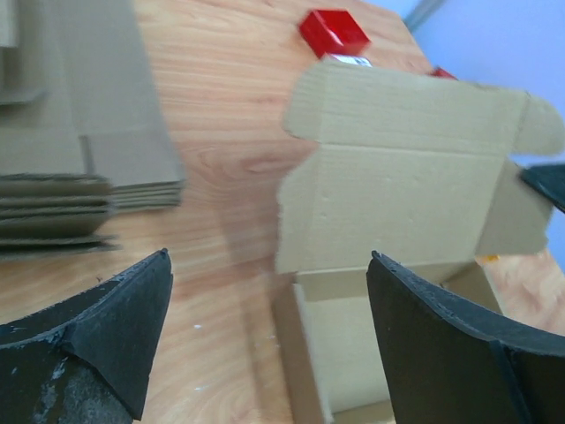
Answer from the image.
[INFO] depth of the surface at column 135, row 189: 242 millimetres
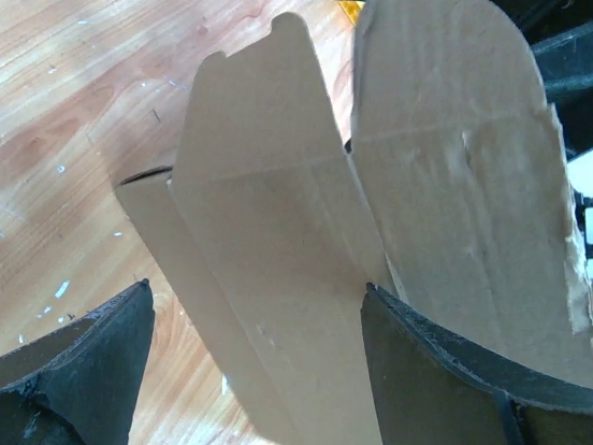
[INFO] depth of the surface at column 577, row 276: 123 millimetres
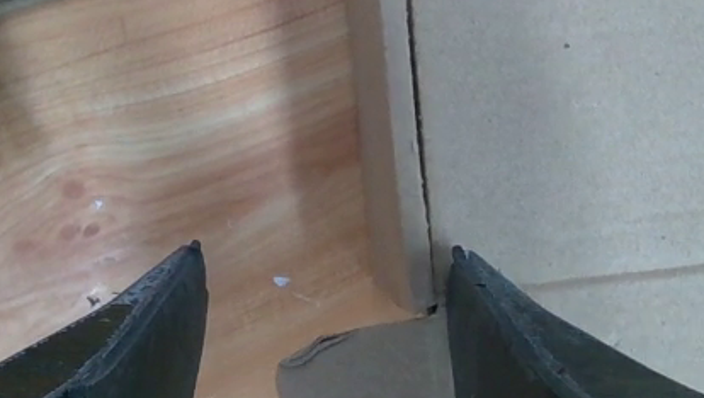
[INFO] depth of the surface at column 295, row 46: 194 millimetres
